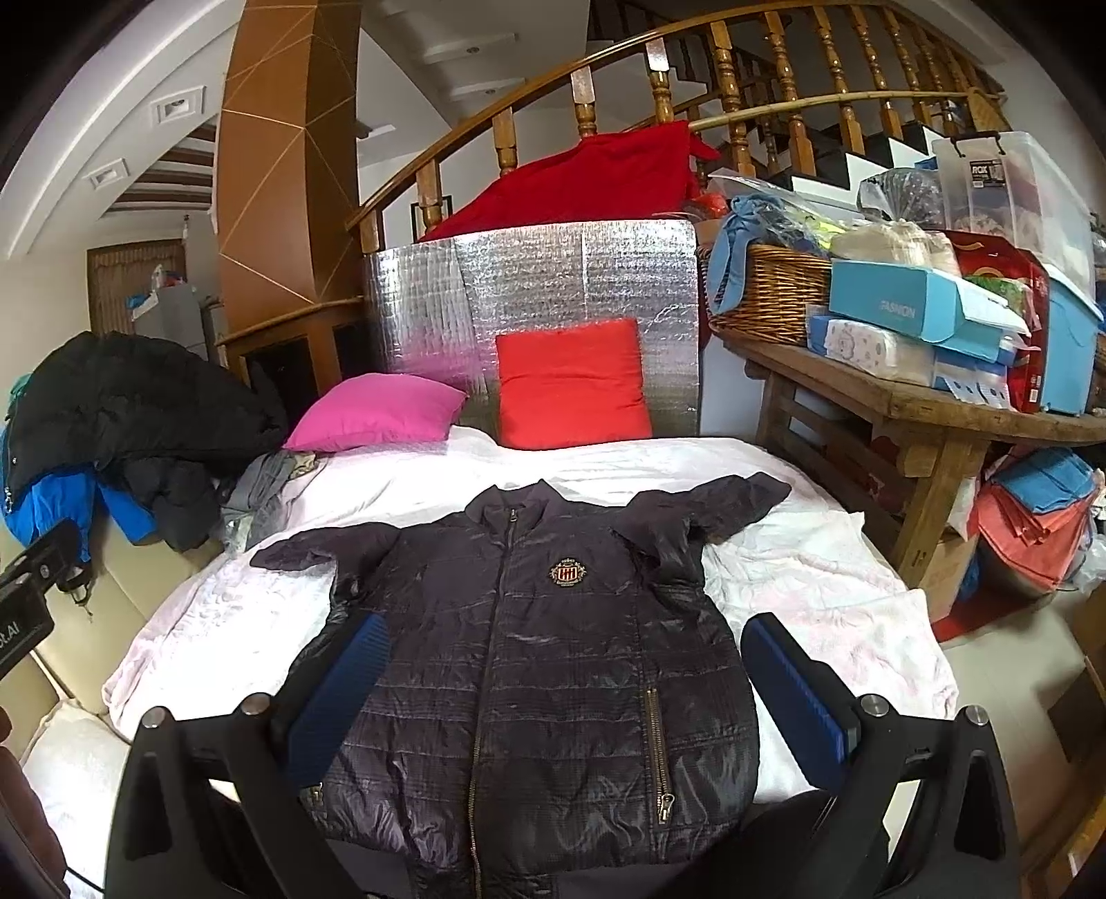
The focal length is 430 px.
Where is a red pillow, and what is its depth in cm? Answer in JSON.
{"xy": [570, 385], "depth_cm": 112.1}
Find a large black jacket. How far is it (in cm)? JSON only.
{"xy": [558, 719], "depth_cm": 36.5}
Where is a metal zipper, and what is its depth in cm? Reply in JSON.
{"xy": [658, 756], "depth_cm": 31.6}
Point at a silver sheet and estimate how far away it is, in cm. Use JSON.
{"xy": [439, 298], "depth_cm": 115.8}
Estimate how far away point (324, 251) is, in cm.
96.2
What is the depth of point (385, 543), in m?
0.628
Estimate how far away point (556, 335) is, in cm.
118.0
